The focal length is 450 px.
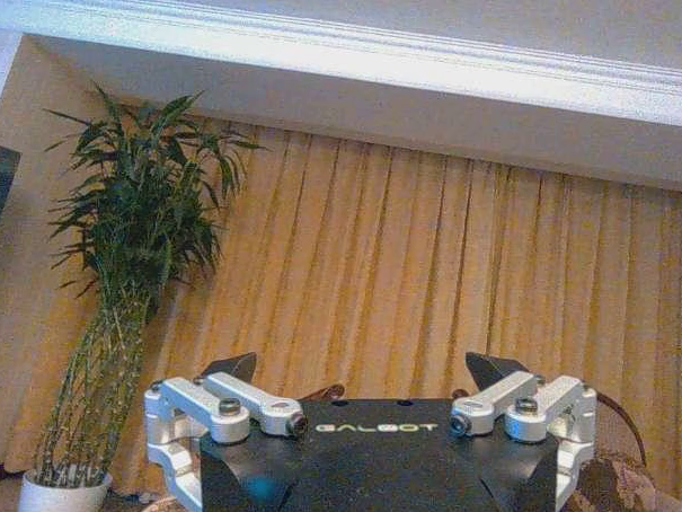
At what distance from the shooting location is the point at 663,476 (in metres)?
2.404

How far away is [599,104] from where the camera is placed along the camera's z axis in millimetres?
1972

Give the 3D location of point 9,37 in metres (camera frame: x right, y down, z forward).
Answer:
(-1.627, -1.072, 2.168)

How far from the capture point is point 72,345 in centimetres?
258.6

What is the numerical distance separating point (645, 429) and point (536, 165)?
1602mm

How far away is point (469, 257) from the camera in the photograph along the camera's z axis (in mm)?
2631

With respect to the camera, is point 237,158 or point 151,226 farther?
point 237,158

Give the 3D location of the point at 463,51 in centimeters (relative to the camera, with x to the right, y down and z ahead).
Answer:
(56.2, -93.6, 202.5)

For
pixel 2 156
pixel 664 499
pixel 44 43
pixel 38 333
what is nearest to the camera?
pixel 664 499

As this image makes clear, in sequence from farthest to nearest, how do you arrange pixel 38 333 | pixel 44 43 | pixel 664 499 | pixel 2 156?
pixel 38 333 → pixel 44 43 → pixel 2 156 → pixel 664 499

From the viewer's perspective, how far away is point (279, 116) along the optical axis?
2613 mm

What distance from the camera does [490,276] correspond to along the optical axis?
2.608 metres

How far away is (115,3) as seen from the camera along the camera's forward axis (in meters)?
2.156

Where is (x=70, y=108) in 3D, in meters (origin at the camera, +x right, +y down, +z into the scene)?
(-1.531, -0.833, 2.494)

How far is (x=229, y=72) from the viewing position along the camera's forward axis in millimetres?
2204

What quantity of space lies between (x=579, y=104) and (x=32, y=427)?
3.329 metres

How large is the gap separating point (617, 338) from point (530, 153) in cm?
117.9

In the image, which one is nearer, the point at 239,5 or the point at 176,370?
the point at 239,5

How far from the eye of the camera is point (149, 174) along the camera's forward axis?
2.059 metres

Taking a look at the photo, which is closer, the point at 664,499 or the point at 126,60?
the point at 664,499

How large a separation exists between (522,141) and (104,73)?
2323 mm

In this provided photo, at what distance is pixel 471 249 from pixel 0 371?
270.7 centimetres

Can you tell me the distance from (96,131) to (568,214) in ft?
8.851
